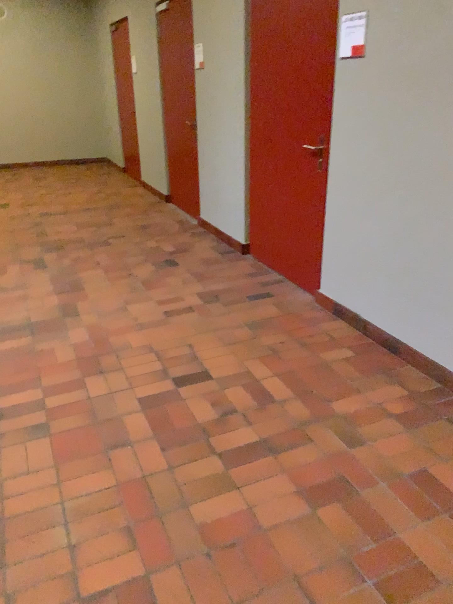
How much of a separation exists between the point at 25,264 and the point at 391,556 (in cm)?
358

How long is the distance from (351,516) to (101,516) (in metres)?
0.87

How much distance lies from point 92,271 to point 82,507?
2.50 metres

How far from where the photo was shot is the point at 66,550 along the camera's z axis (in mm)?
1624

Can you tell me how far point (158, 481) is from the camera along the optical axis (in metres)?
1.89

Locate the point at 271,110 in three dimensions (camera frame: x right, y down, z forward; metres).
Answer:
(0.33, -1.33, 3.61)

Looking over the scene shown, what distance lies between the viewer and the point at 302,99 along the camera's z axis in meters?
3.22

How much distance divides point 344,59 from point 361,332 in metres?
1.53

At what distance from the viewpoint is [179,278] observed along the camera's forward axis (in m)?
3.85

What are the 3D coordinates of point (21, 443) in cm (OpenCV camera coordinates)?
(-86, 62, 211)

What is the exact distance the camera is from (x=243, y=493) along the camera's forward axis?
1.84m

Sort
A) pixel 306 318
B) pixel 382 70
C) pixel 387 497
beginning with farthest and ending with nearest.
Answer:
pixel 306 318
pixel 382 70
pixel 387 497

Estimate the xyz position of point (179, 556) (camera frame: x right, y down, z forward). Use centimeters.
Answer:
(-15, 83, 160)

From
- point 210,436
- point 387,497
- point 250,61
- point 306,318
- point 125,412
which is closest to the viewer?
point 387,497

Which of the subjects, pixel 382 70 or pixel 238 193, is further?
pixel 238 193

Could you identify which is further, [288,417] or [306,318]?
[306,318]

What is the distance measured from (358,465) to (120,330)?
1659 millimetres

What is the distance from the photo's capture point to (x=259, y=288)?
144 inches

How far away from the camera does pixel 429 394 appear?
240cm

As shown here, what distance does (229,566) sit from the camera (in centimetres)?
156

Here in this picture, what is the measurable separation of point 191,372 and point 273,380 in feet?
1.41

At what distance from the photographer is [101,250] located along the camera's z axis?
14.8 ft

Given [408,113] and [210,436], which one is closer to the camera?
[210,436]
